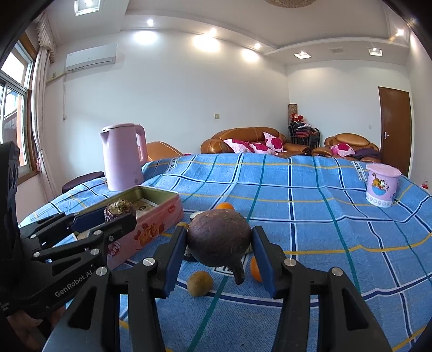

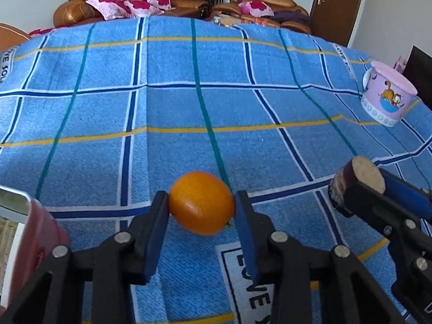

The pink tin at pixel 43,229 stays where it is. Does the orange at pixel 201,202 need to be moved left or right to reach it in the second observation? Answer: left
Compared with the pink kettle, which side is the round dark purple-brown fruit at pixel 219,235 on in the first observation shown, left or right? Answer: right
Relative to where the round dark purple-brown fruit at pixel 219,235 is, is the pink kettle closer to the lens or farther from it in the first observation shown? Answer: farther
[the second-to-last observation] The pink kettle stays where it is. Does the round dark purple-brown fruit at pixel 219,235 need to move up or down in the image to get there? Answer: up
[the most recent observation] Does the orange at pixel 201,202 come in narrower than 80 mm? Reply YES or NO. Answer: YES
